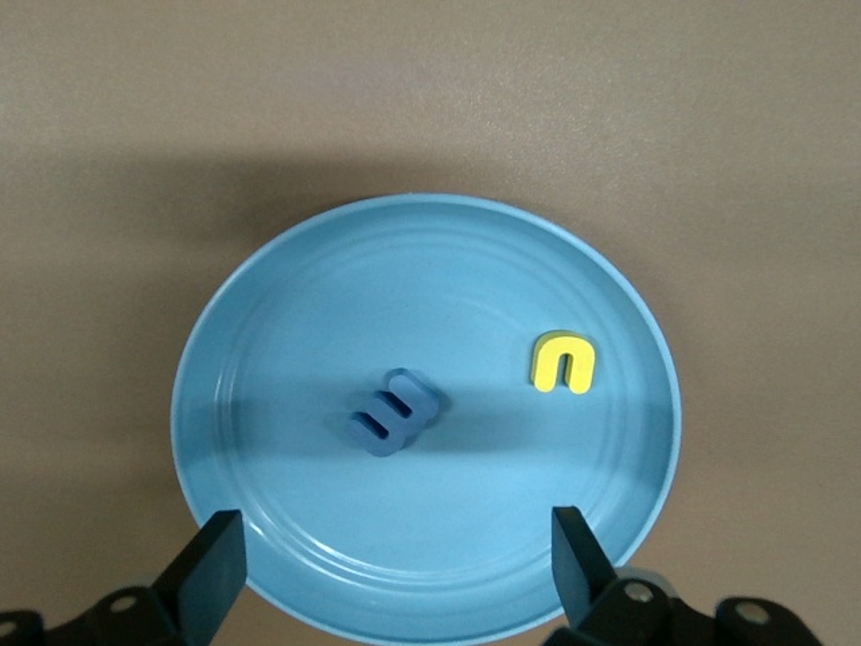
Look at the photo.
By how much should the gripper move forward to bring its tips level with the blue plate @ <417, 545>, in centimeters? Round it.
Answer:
7
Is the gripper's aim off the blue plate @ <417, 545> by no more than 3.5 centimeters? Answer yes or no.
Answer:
no
